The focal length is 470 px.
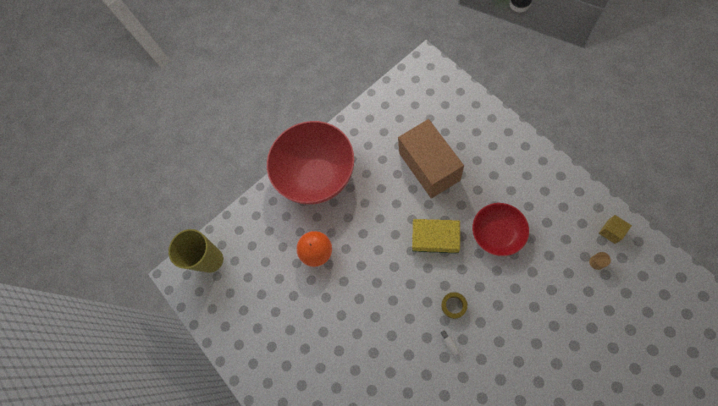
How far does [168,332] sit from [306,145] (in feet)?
1.899

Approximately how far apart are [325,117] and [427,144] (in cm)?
103.6

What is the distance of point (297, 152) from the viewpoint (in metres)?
1.036

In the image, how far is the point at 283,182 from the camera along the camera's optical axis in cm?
100.4

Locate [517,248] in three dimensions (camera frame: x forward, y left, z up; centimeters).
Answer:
(91.1, -30.6, -8.7)

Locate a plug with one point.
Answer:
(450, 342)

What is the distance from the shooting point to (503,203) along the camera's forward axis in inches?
36.85

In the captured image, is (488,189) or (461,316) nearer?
(461,316)

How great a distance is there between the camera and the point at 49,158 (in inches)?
78.76

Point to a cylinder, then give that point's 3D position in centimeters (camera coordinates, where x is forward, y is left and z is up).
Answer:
(599,260), at (87.9, -44.8, -10.8)

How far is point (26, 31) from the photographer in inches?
88.33

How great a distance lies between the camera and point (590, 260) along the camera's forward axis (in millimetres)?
903

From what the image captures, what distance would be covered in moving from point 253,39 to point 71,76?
845mm

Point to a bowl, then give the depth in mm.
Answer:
(500, 229), 945 mm

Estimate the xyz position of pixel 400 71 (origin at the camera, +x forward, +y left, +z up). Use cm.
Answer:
(109.3, -9.5, 30.4)

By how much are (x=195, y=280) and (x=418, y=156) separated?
0.529m

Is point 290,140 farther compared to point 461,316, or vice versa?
point 290,140

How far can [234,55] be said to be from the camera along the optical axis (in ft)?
6.763

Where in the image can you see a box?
(430, 158)

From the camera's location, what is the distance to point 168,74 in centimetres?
206.8

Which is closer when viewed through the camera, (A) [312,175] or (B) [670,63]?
(A) [312,175]
